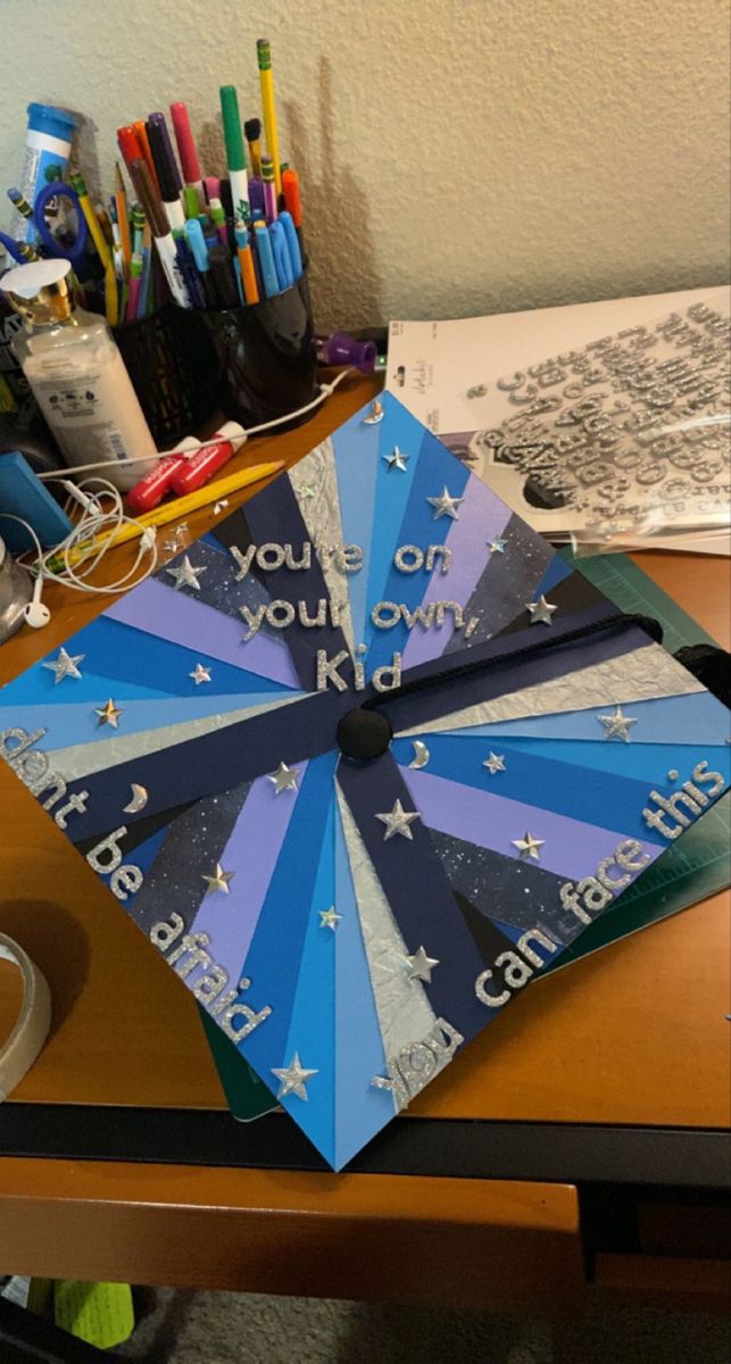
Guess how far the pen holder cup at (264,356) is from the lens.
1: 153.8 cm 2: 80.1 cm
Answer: 2
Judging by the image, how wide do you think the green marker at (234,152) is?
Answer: 1.2 cm
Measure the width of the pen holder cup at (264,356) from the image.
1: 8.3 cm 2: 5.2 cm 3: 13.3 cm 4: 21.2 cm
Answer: 1
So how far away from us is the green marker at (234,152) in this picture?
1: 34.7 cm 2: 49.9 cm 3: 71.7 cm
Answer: 3
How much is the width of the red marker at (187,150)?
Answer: 1.1 cm
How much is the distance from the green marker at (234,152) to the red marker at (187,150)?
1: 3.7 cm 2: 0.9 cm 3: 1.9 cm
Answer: 1
